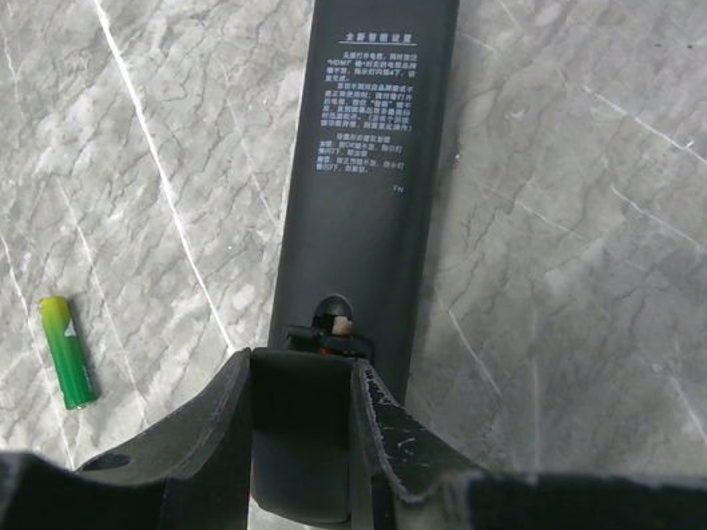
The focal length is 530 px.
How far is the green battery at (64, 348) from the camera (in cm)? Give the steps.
True span ≈ 4.4 cm
Edge pixels: (49, 296), (82, 406)
Span in the image = √((82 - 49)² + (406 - 296)²) = 115 px
Distance = focal length × true span / span in the image = 530 × 4.4 / 115 = 20.3 cm
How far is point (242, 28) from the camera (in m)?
0.199
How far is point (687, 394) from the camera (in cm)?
15.7
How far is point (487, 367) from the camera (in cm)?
17.0
